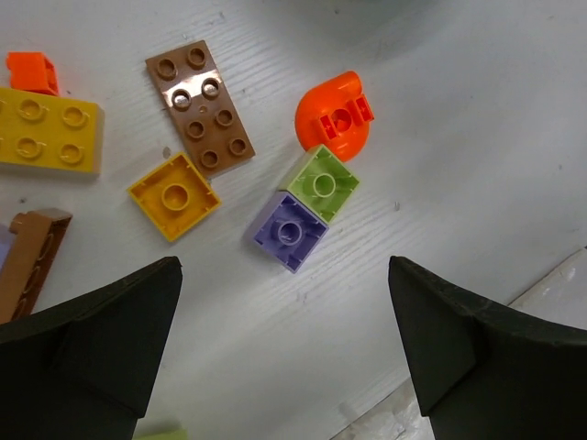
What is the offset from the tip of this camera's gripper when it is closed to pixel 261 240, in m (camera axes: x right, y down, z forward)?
(-0.012, -0.008, 0.038)

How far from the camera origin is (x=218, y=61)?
7.57 inches

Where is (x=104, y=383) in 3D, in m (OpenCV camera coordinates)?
(-0.050, 0.041, 0.093)

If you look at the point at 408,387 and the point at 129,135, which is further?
the point at 408,387

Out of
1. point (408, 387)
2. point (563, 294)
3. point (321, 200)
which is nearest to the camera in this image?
point (321, 200)

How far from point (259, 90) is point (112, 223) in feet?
0.348

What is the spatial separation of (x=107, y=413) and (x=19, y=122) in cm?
12.9

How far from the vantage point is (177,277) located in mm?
151

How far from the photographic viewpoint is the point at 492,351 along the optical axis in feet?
0.238

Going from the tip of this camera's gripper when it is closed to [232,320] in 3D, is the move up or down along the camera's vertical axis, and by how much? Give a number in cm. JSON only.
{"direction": "down", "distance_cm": 3.9}

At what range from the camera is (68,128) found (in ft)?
0.516

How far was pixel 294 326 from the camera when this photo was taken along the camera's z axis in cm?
22.0

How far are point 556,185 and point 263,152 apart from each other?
0.762ft

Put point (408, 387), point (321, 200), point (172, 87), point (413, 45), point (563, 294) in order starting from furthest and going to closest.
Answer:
point (563, 294), point (408, 387), point (413, 45), point (321, 200), point (172, 87)

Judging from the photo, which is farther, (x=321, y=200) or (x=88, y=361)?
(x=321, y=200)

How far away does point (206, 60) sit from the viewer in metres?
0.180

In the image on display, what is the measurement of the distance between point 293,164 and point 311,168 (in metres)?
0.019

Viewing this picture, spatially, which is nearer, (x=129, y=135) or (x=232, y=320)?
(x=129, y=135)

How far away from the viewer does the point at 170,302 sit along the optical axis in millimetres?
141

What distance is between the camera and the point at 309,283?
220 mm

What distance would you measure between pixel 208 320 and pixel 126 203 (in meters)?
0.078

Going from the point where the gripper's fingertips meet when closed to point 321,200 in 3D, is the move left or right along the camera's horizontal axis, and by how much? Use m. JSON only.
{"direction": "right", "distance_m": 0.020}

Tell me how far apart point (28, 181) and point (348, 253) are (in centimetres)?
17.5

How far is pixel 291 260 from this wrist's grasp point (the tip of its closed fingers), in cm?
4.3

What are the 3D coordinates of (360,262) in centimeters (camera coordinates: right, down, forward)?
(4.1, 2.4, 22.9)

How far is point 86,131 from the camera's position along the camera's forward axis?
0.160m

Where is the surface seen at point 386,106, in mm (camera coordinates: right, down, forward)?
(57, -75, 225)
